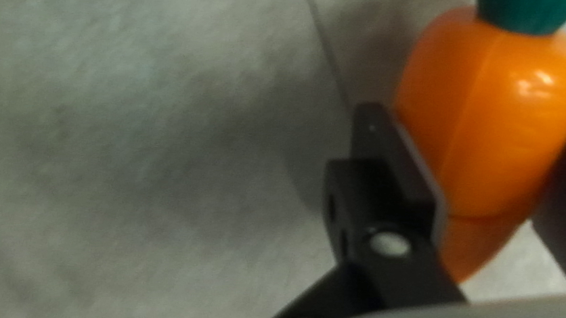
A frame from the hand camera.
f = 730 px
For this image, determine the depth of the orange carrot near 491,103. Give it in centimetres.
13.6 cm
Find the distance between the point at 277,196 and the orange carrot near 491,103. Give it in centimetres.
7.4 cm
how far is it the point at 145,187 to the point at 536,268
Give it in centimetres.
11.2 cm
